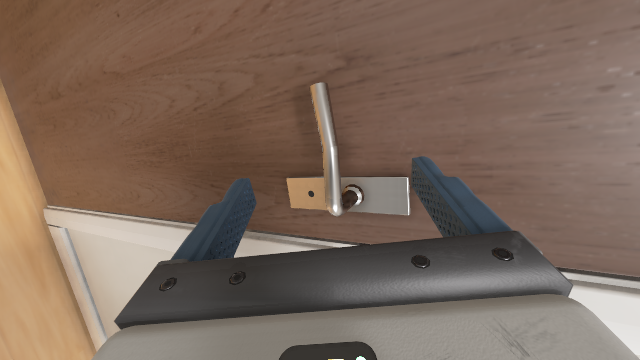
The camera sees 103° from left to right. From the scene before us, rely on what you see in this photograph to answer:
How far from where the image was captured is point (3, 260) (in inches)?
28.14

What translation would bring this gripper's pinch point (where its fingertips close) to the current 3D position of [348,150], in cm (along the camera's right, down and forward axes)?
(2.5, -3.4, 11.7)

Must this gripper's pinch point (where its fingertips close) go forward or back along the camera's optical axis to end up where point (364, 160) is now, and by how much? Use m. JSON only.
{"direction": "forward", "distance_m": 0.112}

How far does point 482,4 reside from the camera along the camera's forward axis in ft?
0.651

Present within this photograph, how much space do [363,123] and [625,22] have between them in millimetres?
190

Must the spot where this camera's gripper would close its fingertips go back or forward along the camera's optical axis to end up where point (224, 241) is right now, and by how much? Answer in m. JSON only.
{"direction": "back", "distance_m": 0.043}

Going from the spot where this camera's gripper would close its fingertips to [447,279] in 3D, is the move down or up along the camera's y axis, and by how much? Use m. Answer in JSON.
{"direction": "down", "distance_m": 0.023}

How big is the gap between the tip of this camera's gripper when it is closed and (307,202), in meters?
0.159

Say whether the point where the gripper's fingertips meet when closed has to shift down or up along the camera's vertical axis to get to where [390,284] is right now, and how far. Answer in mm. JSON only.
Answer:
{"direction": "down", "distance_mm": 25}

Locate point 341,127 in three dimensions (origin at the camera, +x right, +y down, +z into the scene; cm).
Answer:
(2.4, -5.7, 27.8)

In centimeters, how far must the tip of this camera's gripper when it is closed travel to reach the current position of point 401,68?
14.5

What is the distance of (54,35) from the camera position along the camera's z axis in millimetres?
511

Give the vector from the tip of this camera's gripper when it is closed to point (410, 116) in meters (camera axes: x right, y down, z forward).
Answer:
(0.080, -0.062, 0.079)

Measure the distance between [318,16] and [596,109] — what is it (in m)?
0.245

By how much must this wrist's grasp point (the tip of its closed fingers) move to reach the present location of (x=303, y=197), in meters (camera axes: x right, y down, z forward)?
(-0.027, 0.021, 0.156)

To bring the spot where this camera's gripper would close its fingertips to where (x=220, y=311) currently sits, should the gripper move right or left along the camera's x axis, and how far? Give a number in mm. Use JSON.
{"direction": "left", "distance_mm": 31}

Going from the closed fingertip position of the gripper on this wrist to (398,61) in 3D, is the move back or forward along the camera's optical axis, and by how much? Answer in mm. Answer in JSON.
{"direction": "forward", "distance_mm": 72}

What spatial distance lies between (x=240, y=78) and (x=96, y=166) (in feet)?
1.575

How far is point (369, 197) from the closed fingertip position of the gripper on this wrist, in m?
0.125

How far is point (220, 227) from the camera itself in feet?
0.388
